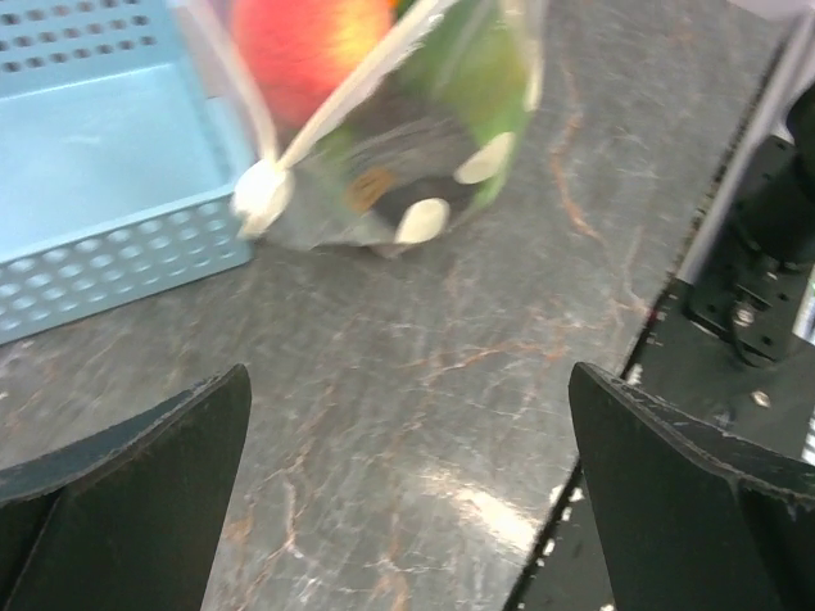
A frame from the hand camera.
What is the projected distance from the fingertips to the light-blue perforated plastic basket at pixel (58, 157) along the approach direction? (Unit: centimetres)
23.4 cm.
Compute the lateral displacement of the light-blue perforated plastic basket from the center of the fingertips. (Unit: centimetres)
It's 23.7 cm left.
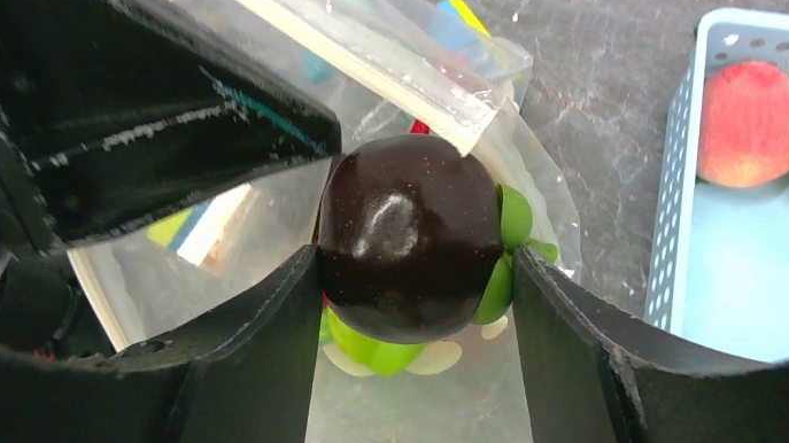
What is the projected distance from the fingertips to the light-blue perforated plastic basket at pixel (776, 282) along the approach direction? (Unit: centimetres)
7.3 cm.
Compute the lateral displacement of the pink-red toy fruit at pixel (753, 137) from the center of the fingertips. (Unit: centimetres)
It's 19.3 cm right.
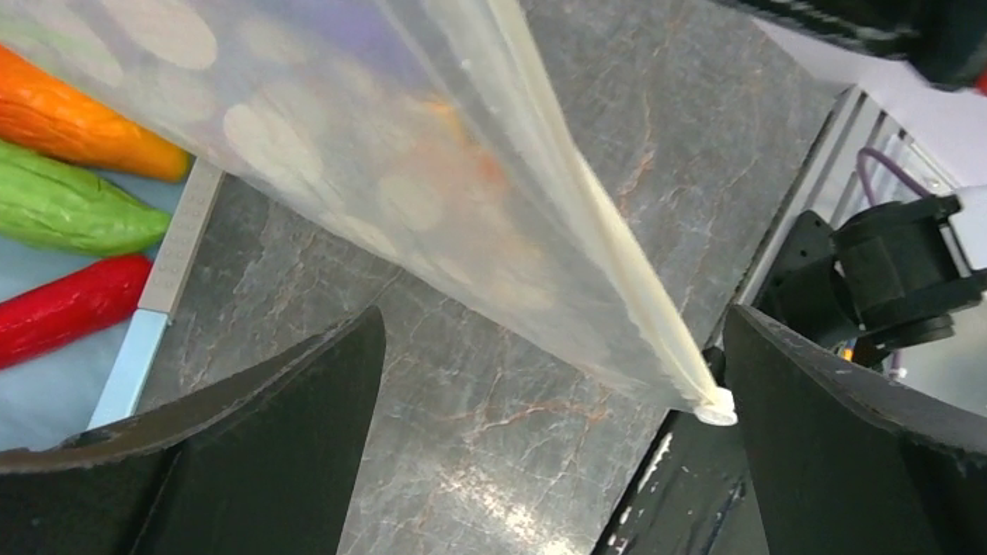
What is the projected distance from the fingertips to the food at pixel (37, 201) along the approach direction? (Unit: centimetres)
10.4 cm.
Compute the lateral displacement of the food at pixel (37, 201) from the center of the fingertips. (Unit: centimetres)
It's 22.8 cm left.
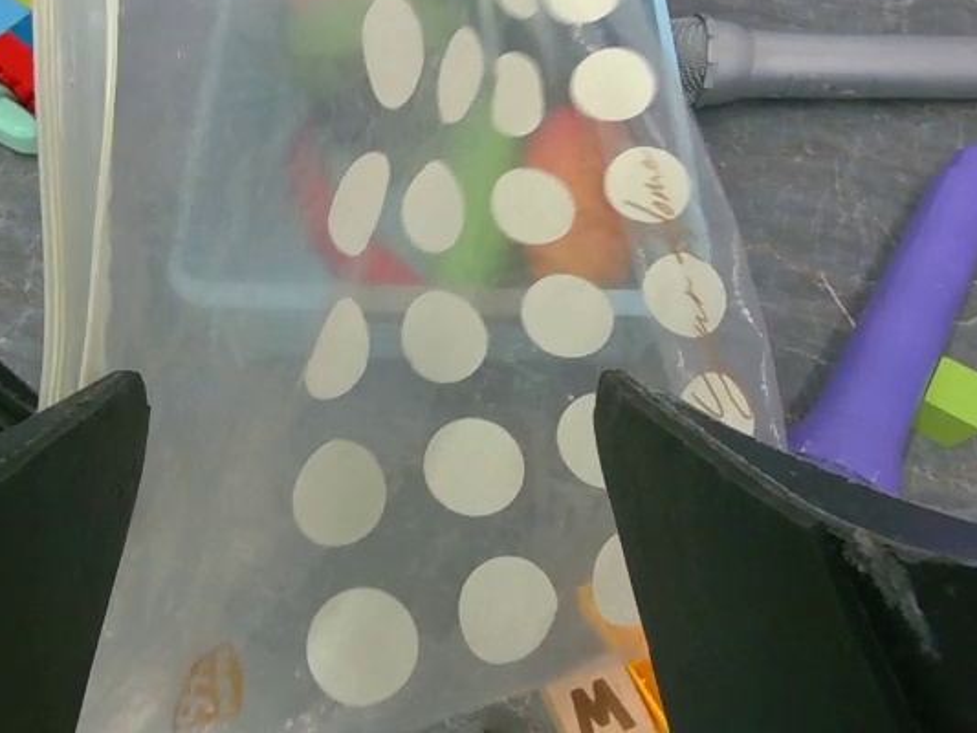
What is the projected distance from the fingertips to the purple stick along the approach direction? (Unit: centimetres)
7.1 cm.
Compute the lateral displacement of the purple stick from the center of the fingertips. (Unit: centimetres)
It's 18.7 cm right.
